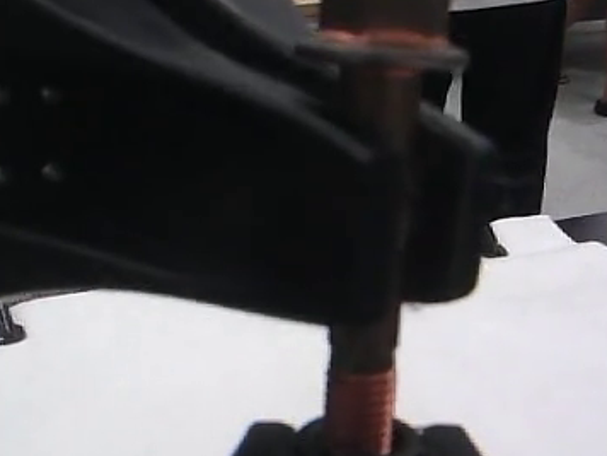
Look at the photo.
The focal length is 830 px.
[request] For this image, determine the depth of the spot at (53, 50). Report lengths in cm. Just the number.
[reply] 11.7
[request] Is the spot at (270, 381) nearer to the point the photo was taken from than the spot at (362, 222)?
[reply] No.
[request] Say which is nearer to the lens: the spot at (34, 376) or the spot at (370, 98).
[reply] spot at (370, 98)
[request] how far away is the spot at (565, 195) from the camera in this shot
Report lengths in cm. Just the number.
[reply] 262.2
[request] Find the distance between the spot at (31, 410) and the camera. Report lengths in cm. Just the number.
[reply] 56.6
